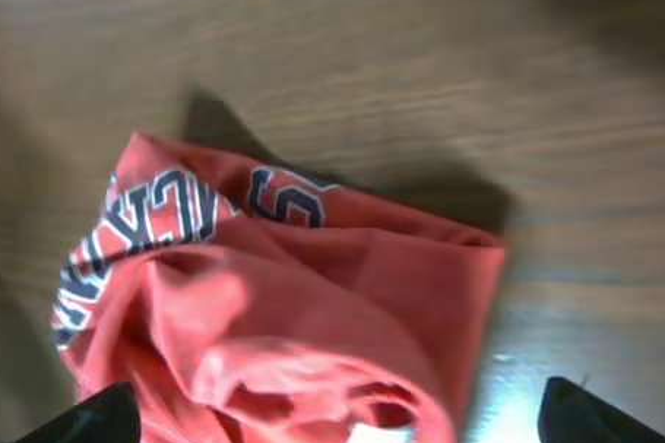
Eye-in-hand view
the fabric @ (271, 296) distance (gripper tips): 102 mm
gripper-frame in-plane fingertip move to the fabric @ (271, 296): 27 mm left; 28 mm down
